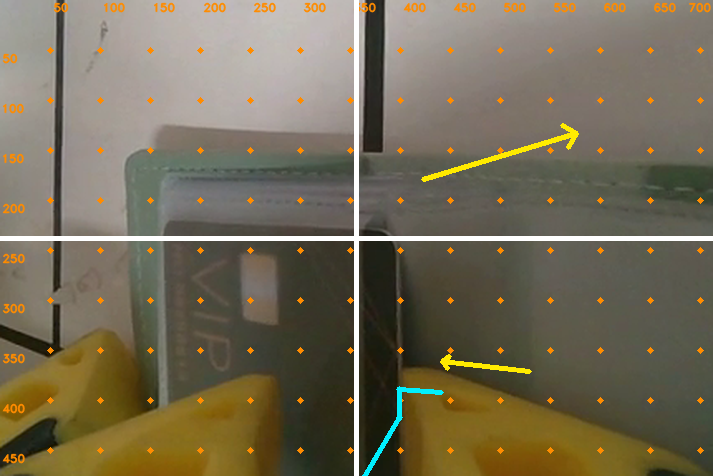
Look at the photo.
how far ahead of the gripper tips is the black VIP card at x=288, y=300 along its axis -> about 2.4cm
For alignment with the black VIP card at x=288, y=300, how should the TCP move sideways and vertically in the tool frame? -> 0.8cm left and 0.0cm up
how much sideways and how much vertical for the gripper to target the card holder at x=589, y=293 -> 3.3cm right and 1.9cm up
